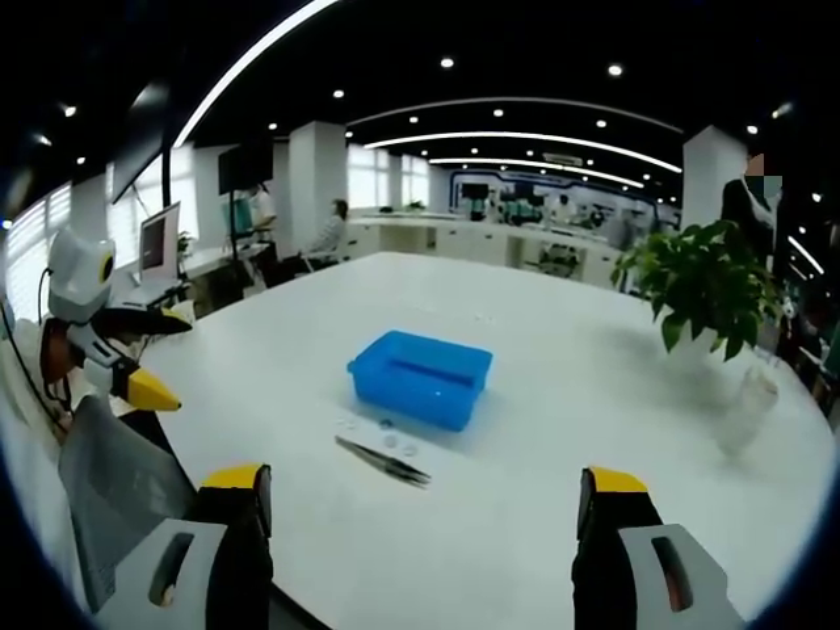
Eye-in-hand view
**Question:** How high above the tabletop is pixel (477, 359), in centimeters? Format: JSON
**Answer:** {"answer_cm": 4.0}

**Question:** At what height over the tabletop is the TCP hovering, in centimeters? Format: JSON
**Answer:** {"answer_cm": 13.8}

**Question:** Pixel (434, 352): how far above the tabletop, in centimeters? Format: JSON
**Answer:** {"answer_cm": 3.5}

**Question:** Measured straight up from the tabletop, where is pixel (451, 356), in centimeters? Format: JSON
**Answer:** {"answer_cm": 3.6}

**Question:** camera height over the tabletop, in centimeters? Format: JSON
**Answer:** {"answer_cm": 25.1}

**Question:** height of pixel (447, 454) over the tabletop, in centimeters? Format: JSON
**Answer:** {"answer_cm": 0.0}

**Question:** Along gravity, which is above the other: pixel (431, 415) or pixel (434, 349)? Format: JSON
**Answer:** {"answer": "pixel (434, 349)"}

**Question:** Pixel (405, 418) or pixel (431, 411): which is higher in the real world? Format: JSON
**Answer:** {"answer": "pixel (431, 411)"}

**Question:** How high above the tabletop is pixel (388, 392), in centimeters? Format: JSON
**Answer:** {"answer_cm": 3.2}

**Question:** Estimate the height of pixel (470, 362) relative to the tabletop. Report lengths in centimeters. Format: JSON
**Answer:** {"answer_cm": 3.3}

